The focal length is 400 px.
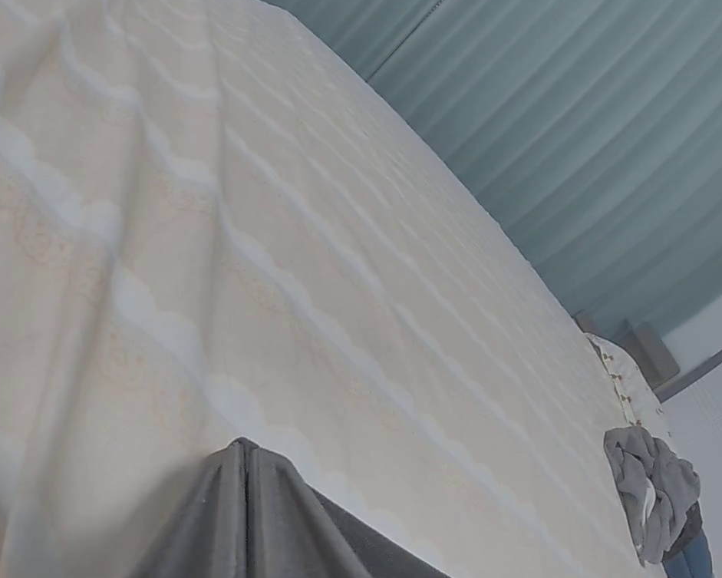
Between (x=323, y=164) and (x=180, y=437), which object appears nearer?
(x=180, y=437)

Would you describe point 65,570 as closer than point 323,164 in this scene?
Yes

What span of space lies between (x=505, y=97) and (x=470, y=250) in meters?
1.05

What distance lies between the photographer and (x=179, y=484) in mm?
99

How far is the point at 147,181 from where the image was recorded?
153mm

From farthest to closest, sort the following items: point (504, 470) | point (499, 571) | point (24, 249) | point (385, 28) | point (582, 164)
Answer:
point (582, 164) → point (385, 28) → point (504, 470) → point (499, 571) → point (24, 249)

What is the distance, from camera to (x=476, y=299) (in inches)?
17.98

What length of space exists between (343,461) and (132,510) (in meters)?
0.09

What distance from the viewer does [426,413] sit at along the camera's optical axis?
9.12 inches

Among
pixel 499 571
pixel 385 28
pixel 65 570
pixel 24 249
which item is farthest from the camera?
pixel 385 28

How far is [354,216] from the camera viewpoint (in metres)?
0.32

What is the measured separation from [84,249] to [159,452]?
0.232ft

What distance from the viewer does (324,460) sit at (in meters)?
0.15

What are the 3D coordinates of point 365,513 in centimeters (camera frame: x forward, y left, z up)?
(15.1, -0.6, -8.9)

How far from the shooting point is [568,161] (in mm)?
1438

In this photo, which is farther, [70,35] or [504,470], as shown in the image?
[504,470]

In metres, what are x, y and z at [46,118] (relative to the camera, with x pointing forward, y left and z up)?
(0.122, 0.128, 0.072)

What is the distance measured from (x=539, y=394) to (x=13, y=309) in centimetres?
49.1

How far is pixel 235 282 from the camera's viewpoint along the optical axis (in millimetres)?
166

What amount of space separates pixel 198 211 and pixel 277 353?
7.3cm

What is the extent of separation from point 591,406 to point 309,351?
28.55 inches

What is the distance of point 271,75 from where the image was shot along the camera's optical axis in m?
0.40

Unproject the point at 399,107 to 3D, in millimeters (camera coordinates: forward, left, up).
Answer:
(1422, -166, 665)
